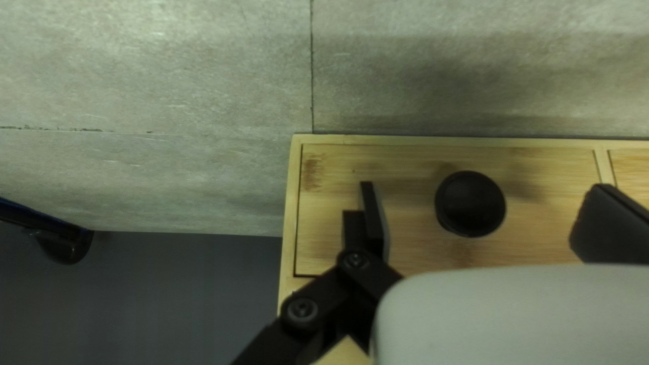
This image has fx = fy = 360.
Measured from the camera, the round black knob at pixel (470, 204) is 160 millimeters away.
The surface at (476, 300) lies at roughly 73 millimeters from the camera.
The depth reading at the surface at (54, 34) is 136 millimeters.
